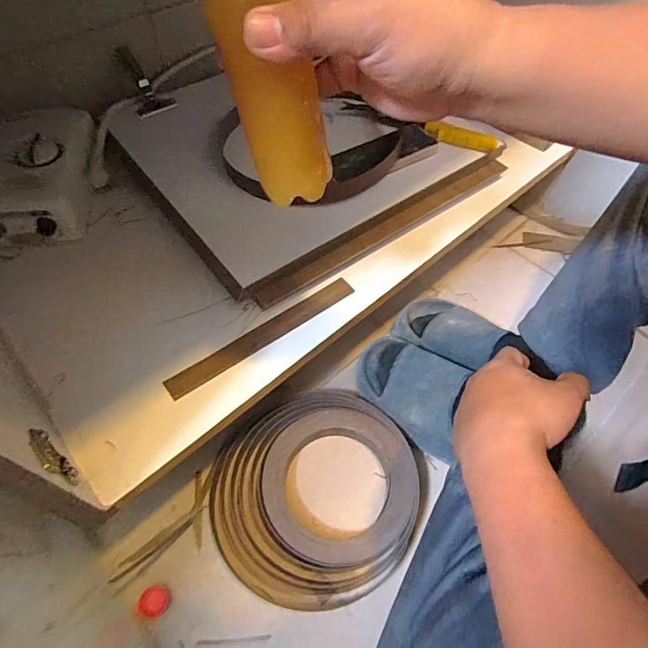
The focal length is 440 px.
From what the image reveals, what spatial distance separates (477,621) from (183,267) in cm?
49.0

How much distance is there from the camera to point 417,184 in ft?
1.941

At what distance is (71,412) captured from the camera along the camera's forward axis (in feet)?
1.495

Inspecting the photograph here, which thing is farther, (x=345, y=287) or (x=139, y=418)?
(x=345, y=287)

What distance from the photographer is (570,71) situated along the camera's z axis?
22.2 centimetres

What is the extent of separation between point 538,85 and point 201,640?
572 mm

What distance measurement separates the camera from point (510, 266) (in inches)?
30.66

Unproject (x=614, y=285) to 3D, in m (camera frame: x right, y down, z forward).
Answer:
(0.324, -0.042, 0.489)

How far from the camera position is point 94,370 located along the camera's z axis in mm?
489

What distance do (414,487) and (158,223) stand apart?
0.482m

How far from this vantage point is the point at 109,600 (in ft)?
1.622

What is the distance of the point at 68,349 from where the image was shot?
499 mm

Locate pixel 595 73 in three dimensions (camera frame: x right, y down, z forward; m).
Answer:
(0.137, -0.126, 0.221)

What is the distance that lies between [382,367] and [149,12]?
2.192ft

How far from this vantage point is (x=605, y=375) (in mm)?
517

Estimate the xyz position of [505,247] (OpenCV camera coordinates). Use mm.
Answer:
(334, -140, 804)

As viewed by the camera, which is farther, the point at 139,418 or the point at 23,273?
the point at 23,273

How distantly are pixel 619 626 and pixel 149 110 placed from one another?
2.694 ft

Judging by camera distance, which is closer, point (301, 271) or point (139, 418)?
point (139, 418)

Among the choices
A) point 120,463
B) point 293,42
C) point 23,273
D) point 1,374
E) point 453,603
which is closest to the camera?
point 293,42

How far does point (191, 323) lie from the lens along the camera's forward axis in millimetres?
531

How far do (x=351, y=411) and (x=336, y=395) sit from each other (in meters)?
0.032

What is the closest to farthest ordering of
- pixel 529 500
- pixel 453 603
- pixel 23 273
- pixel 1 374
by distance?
1. pixel 529 500
2. pixel 453 603
3. pixel 1 374
4. pixel 23 273
